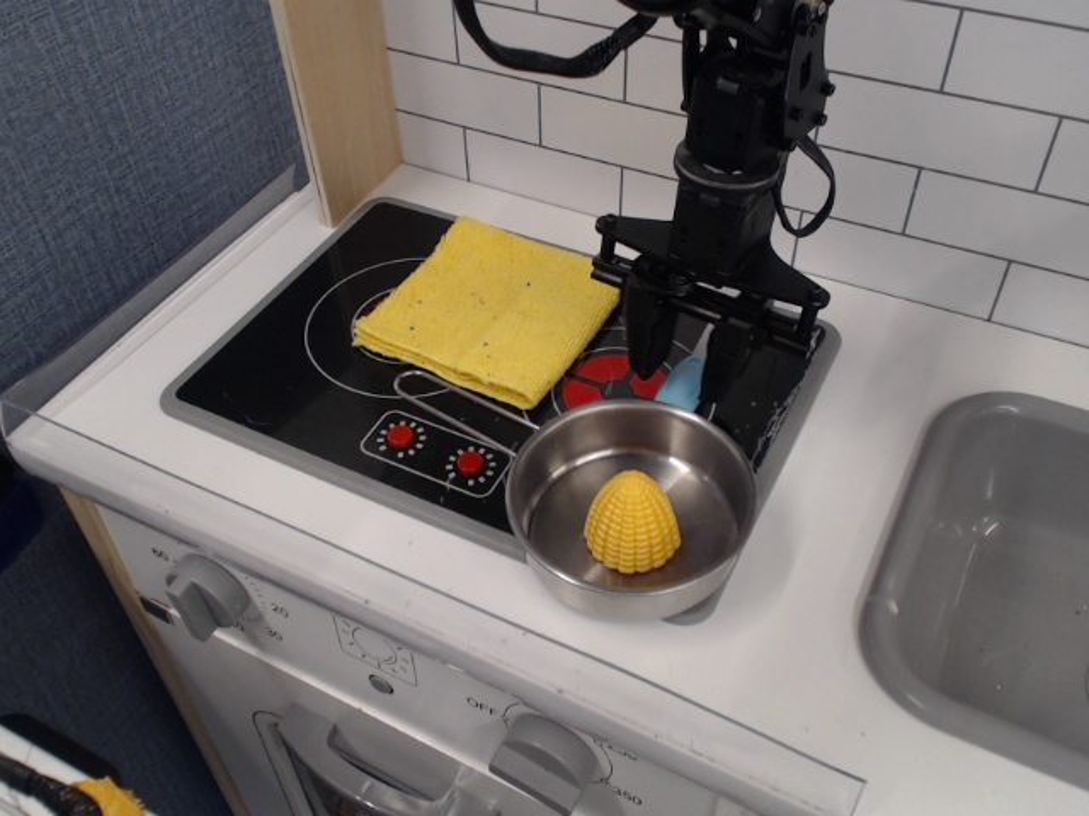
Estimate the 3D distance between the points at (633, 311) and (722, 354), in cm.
4.2
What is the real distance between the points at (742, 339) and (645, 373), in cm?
5.6
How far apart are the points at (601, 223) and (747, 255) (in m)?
0.063
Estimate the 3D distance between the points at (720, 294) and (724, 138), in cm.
7.9
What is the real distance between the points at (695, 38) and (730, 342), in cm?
12.2
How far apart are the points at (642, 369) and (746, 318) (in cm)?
6.1
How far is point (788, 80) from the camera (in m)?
0.349
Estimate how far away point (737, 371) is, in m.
0.436
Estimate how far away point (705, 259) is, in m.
0.412
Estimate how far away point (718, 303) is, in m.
0.432
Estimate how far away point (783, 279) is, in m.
0.416
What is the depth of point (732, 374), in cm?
43.8
